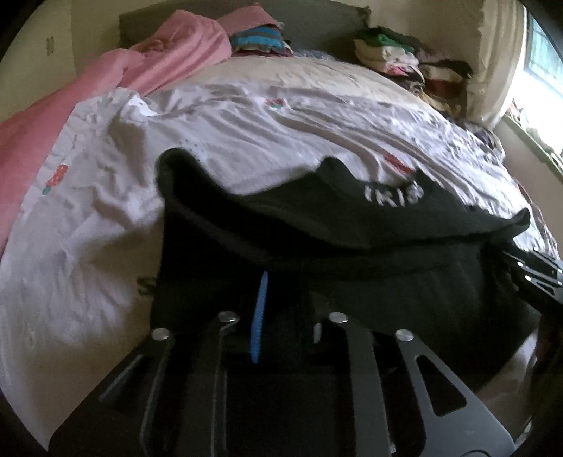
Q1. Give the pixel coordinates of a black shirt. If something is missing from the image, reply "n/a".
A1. (352, 229)

